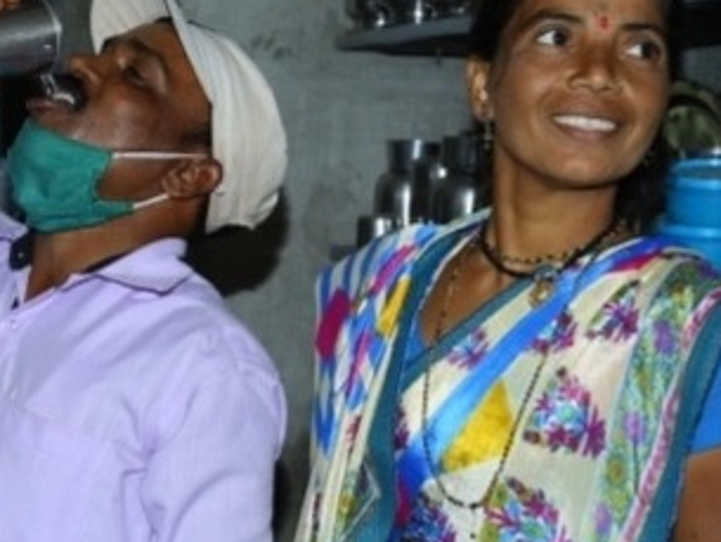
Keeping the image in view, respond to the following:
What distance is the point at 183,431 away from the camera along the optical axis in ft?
5.93

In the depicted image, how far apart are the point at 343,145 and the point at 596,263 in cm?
268

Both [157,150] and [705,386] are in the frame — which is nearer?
[705,386]

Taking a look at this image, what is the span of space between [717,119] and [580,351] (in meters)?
1.50

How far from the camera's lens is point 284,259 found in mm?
4385

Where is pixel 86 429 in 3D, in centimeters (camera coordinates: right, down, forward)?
(-24, 14, 184)

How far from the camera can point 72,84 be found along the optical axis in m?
2.03

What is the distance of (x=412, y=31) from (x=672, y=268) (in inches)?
84.9

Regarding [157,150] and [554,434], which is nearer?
[554,434]

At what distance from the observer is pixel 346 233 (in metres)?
4.41

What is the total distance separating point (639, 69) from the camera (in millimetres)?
1747

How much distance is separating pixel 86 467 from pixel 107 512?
0.14ft

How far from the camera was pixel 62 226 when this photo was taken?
2.00 m

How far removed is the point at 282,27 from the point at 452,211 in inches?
36.3

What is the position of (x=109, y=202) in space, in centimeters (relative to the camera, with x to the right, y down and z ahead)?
(-24, -7, 199)

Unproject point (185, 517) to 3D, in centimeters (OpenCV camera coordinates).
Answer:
(-15, 21, 178)

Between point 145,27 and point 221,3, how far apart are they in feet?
7.40

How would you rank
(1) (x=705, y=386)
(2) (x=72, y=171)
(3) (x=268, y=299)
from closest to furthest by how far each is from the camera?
(1) (x=705, y=386) → (2) (x=72, y=171) → (3) (x=268, y=299)

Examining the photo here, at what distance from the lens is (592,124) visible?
5.65 feet

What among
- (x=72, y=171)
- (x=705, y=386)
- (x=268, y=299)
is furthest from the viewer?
(x=268, y=299)

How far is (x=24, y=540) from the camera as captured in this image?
1.82m

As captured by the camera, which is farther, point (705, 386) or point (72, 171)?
point (72, 171)

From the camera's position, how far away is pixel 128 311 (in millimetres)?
1909
